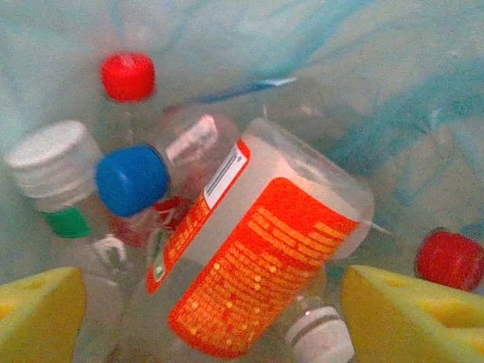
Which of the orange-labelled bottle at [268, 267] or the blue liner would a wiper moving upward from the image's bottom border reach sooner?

the orange-labelled bottle

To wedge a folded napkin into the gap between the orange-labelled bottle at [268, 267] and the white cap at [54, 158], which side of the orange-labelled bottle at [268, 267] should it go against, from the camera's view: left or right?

left

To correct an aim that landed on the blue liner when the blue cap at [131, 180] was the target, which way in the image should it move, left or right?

left

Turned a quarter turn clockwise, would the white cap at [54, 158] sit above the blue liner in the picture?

yes

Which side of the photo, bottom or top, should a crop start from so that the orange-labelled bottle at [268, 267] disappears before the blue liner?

bottom

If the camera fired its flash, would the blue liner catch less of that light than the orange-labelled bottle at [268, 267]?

yes

